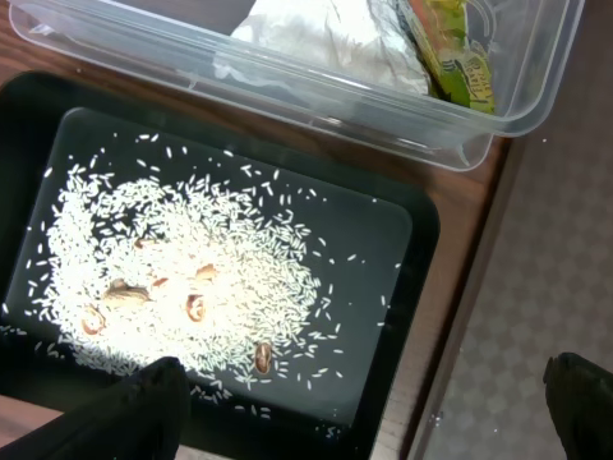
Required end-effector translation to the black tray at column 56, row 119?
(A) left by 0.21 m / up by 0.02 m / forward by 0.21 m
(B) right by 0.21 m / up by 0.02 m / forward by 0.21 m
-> (A) left by 0.21 m / up by 0.02 m / forward by 0.21 m
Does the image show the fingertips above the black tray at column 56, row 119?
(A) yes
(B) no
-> (B) no
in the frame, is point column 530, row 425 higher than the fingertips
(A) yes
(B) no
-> (B) no
